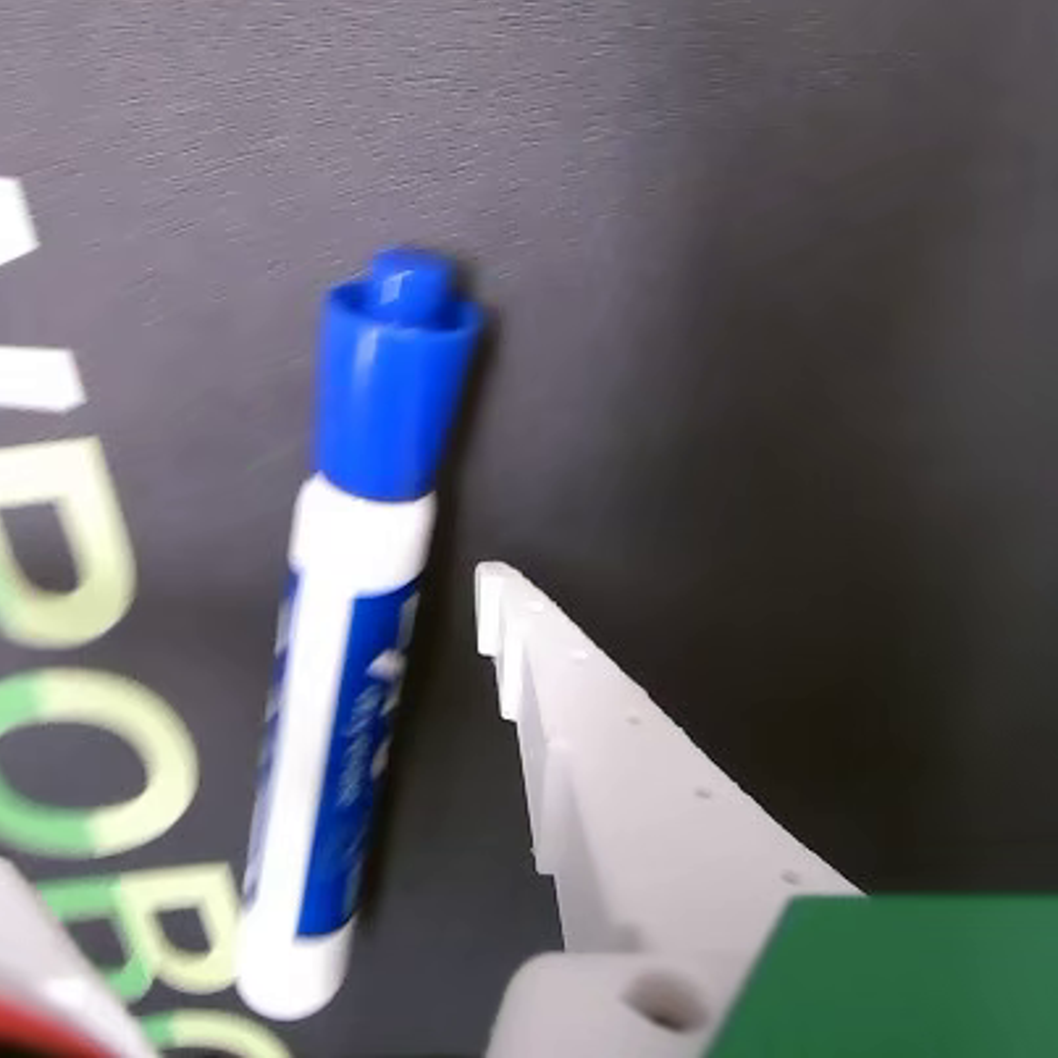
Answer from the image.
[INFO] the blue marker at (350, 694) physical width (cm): 1.7
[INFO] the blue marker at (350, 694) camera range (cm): 11.8
